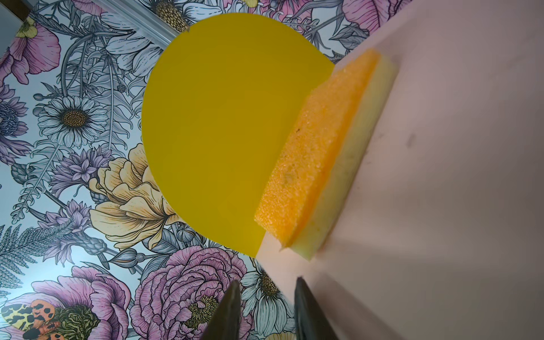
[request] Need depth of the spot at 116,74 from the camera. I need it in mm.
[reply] It's 473 millimetres away.
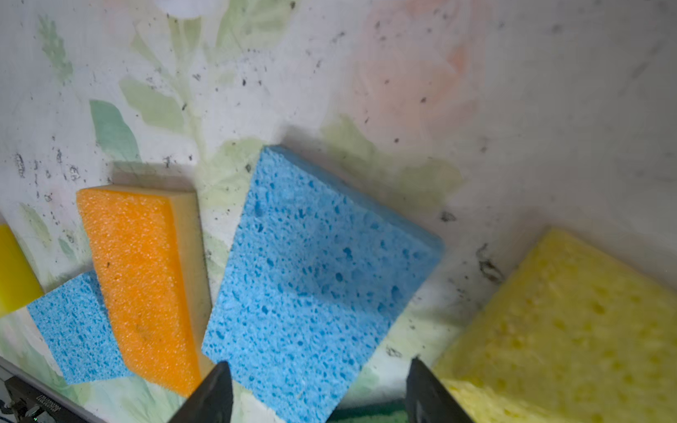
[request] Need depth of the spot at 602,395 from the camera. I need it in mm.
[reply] It's 84 millimetres away.
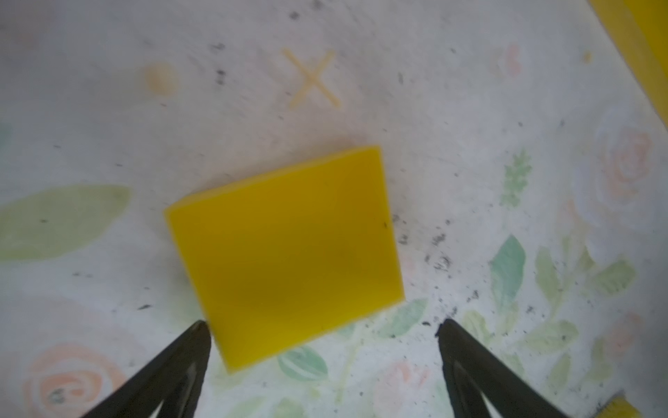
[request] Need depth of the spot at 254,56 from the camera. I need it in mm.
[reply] It's 102 millimetres away.
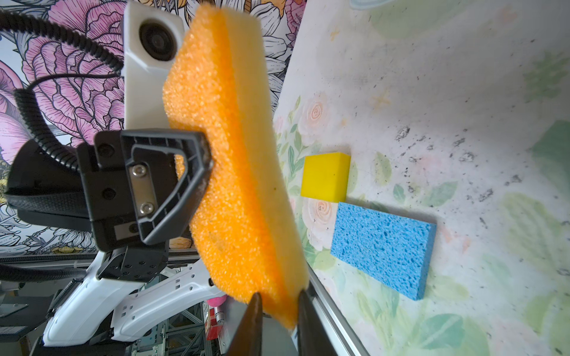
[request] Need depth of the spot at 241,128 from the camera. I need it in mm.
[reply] It's 67 millimetres away.
